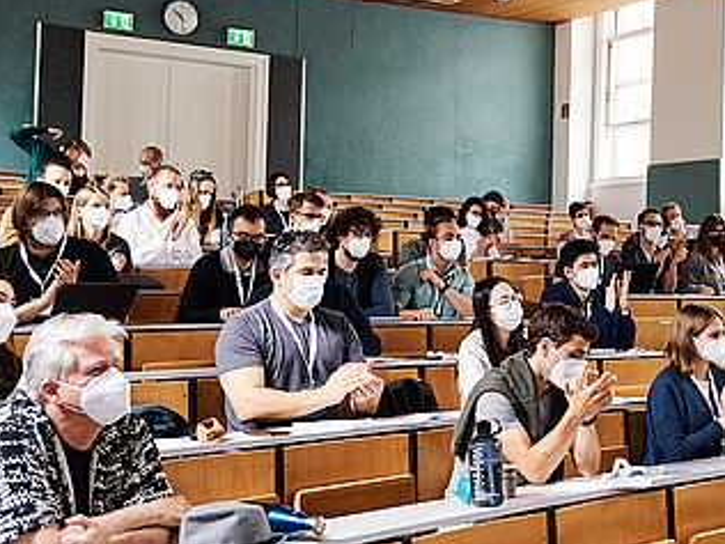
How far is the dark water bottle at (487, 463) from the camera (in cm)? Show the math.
Edges: (485, 420), (488, 507)
Physical size ≈ 23.9 cm
Apparent size = √((488 − 485)² + (507 − 420)²) = 87 px
Focal length ≈ 1120 px
Distance from the camera = focal length × physical size ÷ apparent size = 1120 × 23.9 ÷ 87 = 307.7 cm
